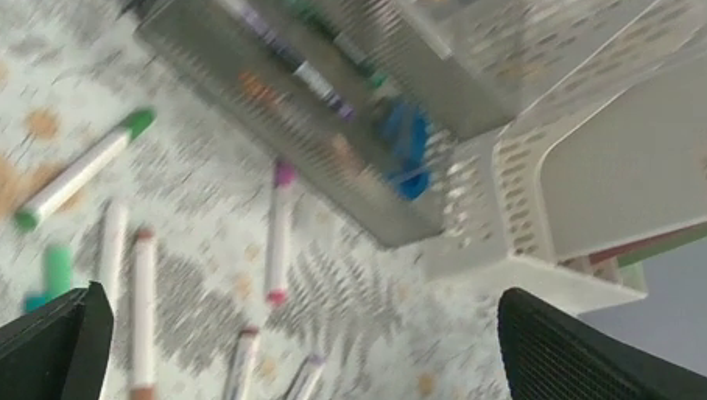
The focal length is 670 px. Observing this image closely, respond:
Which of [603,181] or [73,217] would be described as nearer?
[73,217]

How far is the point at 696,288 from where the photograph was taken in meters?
0.852

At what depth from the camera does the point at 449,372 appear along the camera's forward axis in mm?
614

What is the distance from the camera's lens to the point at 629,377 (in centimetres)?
9.2

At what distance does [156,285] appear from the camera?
1.322ft

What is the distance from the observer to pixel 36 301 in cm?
34.4

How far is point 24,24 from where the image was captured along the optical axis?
0.391 m

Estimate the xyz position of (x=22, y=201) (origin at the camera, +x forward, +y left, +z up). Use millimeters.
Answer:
(355, 182, -1)

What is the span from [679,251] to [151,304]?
2.372 ft

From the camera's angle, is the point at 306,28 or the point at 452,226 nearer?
the point at 306,28

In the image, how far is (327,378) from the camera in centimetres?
49.2

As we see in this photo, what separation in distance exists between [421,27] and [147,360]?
0.264 m

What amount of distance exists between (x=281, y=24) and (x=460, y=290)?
343 mm

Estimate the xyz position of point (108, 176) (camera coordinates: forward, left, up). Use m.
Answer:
(0.403, 0.151, 0.014)

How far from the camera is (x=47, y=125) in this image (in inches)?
15.01

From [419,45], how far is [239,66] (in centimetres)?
12.0

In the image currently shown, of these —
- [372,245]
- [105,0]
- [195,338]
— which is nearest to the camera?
[195,338]

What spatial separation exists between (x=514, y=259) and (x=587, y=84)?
193 mm

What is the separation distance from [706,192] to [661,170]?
0.137ft

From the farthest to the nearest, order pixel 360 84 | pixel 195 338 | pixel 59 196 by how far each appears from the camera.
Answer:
pixel 360 84 > pixel 195 338 > pixel 59 196

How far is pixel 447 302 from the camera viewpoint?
648 mm

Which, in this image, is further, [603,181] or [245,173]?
[603,181]

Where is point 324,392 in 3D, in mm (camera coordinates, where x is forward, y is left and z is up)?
(485, 22, -141)
